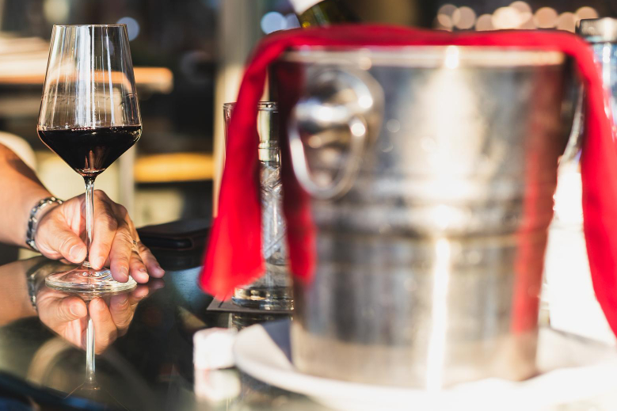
Question: Between the metal bucket rim at 426,57 and the blurred glass tumbler at 271,218, which is nearer the lens?
Answer: The metal bucket rim

Question: How far would I have to move to get from the blurred glass tumbler at 271,218 to the wine glass at 89,121 in a straight line, in mm? No need to be exact.
Answer: Around 220 mm

Question: what is distance of the spot at 565,220 to the camera
(in mm) No need to be exact.
Answer: Around 941 mm

Question: From the camera's point of view, is the silver ice bucket or the wine glass at 89,121 farther away?
Answer: The wine glass

Question: Can you estimate how far the spot at 565,220 is from the silver ice bucket at 425,210, in mm? No need to be exact.
Answer: Around 255 mm

Question: Let me know the depth of the spot at 428,69. (in mm) No need to be exact.
Answer: Around 724 mm

Question: How far is the metal bucket rim at 426,57 to the spot at 418,245, in mm? No need to be exact.
Answer: Around 111 mm

